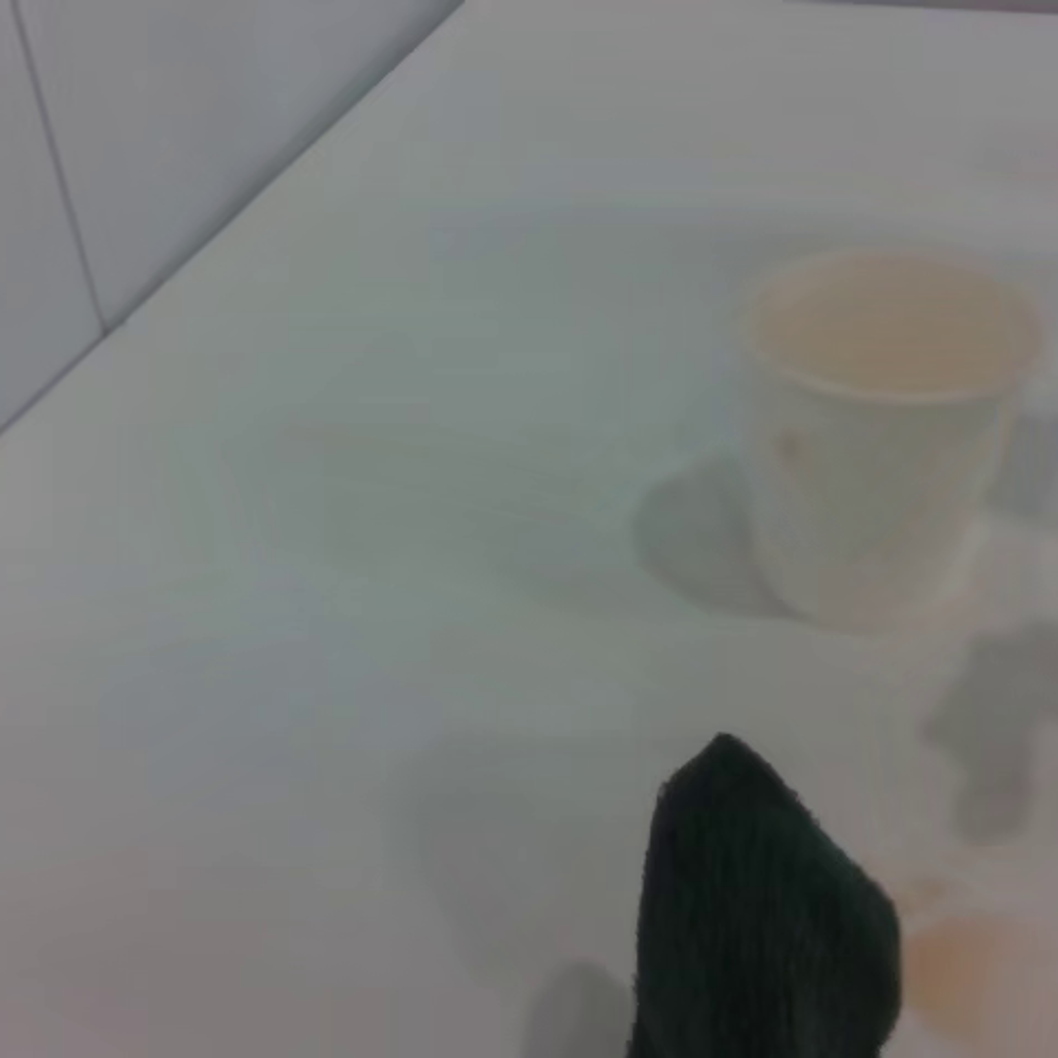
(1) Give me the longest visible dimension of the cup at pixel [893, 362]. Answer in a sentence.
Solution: In the real world, the longest dimension of the cup at pixel [893, 362] is about 98 millimeters.
